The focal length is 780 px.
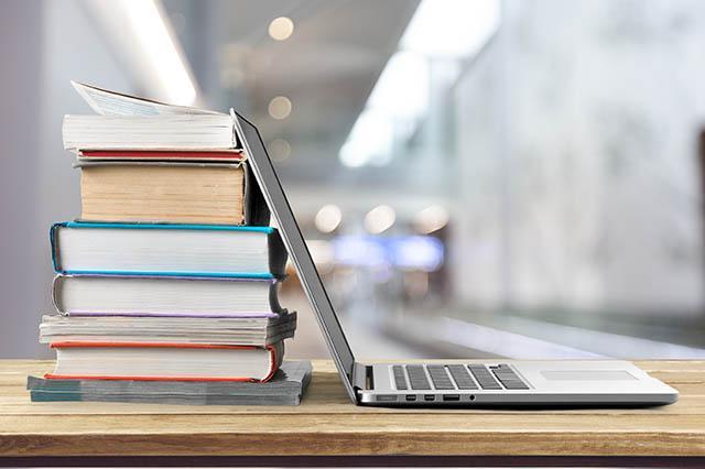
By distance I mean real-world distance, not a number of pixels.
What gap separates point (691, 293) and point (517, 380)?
25.0 feet

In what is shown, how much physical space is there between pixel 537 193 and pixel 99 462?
401 inches

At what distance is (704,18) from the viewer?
8.44 m

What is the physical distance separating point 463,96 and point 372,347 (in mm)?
4411

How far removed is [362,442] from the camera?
652 millimetres

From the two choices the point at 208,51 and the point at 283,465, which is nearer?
the point at 283,465

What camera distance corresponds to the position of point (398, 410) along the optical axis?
753 mm

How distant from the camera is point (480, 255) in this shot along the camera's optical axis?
39.3ft

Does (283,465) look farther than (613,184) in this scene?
No

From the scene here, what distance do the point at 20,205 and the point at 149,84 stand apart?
1620 mm

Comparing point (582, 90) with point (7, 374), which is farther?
point (582, 90)

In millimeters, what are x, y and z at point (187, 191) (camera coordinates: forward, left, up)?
(813, 172, 45)

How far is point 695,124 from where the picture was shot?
26.7 feet

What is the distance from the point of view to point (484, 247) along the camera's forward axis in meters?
11.9

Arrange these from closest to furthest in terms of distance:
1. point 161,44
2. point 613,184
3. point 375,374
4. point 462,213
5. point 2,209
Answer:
point 375,374, point 2,209, point 161,44, point 613,184, point 462,213

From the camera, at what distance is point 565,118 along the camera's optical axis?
994cm

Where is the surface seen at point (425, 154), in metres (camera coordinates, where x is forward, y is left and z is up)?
(11.92, -1.12, 1.22)

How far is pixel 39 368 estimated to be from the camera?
107 centimetres

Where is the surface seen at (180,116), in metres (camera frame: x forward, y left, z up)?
(0.81, 0.18, 0.12)

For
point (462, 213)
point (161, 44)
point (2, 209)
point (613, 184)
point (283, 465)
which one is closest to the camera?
point (283, 465)

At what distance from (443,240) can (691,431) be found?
1214cm

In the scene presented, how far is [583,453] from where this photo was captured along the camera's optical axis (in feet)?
2.12

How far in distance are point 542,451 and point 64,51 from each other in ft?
5.90
